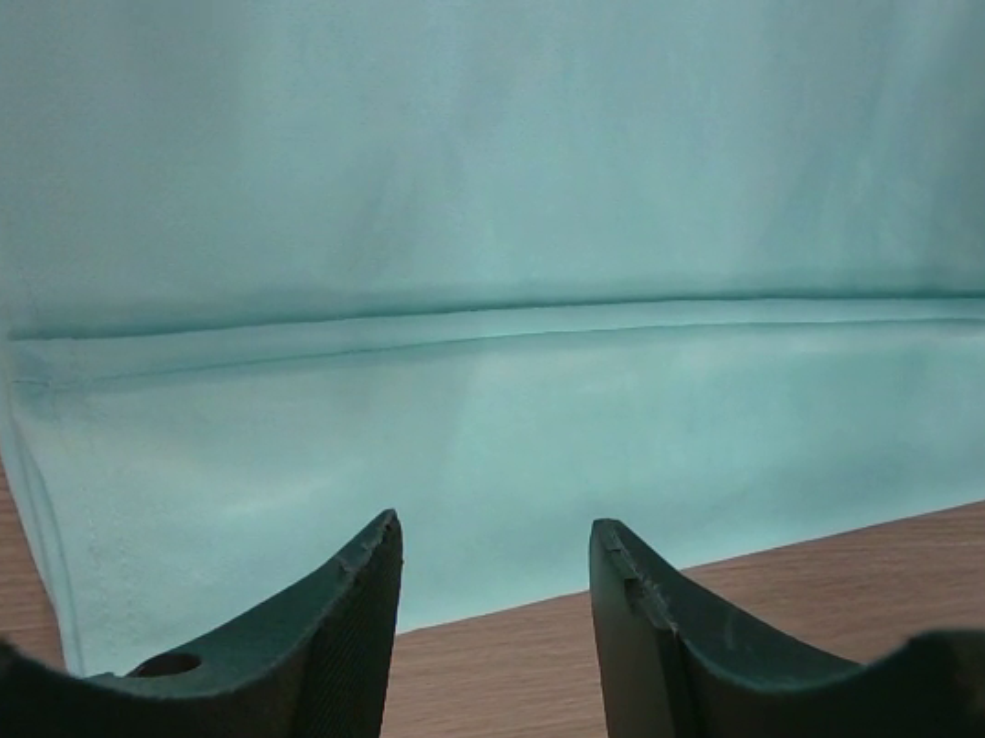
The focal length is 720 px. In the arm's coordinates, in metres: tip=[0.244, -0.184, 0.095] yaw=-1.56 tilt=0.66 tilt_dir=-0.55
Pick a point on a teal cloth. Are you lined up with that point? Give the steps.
Teal cloth: at (508, 273)
Where the gripper would land if lowered vertically: (401, 421)
Offset right in the picture ~ 0.034 m
Offset up in the picture ~ 0.044 m
Picture right, in the arm's axes = (cos(yaw), sin(yaw)) = (cos(-1.56), sin(-1.56)) = (0.011, -1.000)
Picture up, in the arm's axes = (-sin(yaw), cos(yaw)) = (1.000, 0.011)
Move = offset right * picture right + offset up * picture up = 0.034 * (0.011, -1.000) + 0.044 * (1.000, 0.011) = (0.044, -0.034) m
Goal = tip + move = (0.244, -0.184) + (0.044, -0.034) = (0.288, -0.218) m
Distance to move = sqrt(0.044**2 + (-0.034)**2) = 0.056 m
Lined up (within 0.02 m)? 0.056 >= 0.02, so no
